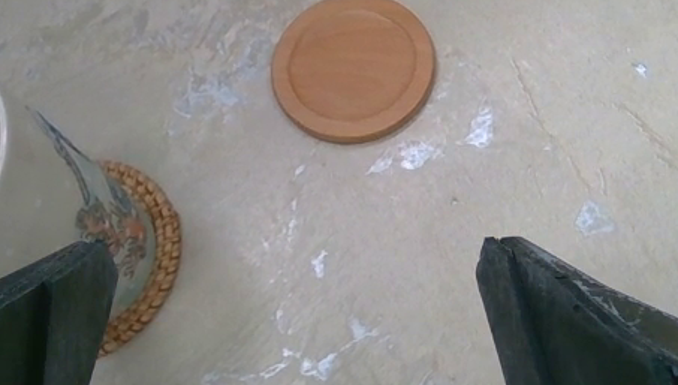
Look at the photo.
What distance separates the point at (358, 345) from the camera? Give it in inches. Return JSON.
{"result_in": 12.2}

Please verify whether the lens is less than 31 in from the point at (214, 379). Return JSON.
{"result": true}

Please tell me the depth of the point at (154, 87) as seen from the camera. Give it in inches. Return JSON.
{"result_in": 14.7}

